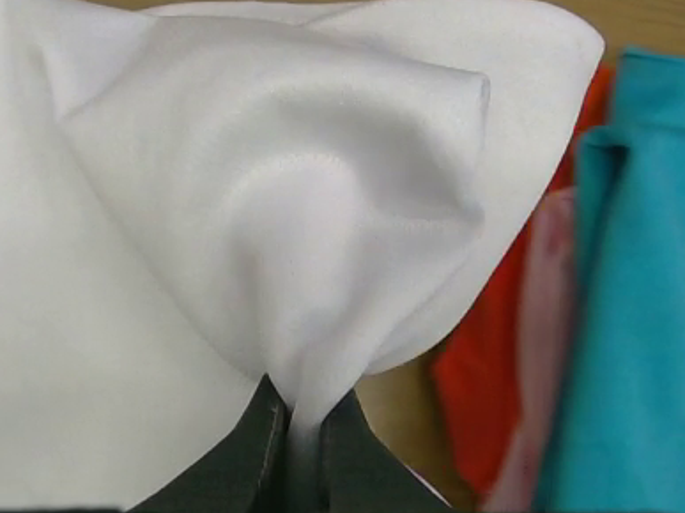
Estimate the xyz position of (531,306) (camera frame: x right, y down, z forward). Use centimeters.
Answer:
(6.6, 1.8, 24.3)

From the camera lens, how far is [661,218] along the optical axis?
0.21 m

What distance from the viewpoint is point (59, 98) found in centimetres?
18.0

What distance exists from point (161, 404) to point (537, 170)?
118 mm

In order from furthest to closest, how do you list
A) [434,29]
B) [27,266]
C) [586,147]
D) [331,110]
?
[586,147] → [27,266] → [434,29] → [331,110]

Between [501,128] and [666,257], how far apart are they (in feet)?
0.30

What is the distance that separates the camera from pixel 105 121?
0.16m

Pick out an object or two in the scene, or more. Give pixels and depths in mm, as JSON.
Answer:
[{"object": "red-orange t-shirt", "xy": [492, 368], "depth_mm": 255}, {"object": "white t-shirt", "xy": [32, 225], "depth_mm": 199}]

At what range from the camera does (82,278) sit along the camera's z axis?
7.78 inches

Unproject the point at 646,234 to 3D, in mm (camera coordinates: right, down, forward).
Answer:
(91, -7, 209)

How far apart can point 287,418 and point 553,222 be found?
15.1cm

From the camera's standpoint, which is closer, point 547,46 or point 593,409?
point 547,46

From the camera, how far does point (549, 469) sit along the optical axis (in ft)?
0.73

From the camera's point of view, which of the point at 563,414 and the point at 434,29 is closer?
the point at 434,29

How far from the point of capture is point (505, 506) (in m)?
0.24

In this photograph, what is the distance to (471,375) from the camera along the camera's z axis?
10.23 inches

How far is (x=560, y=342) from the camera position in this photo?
0.761 feet
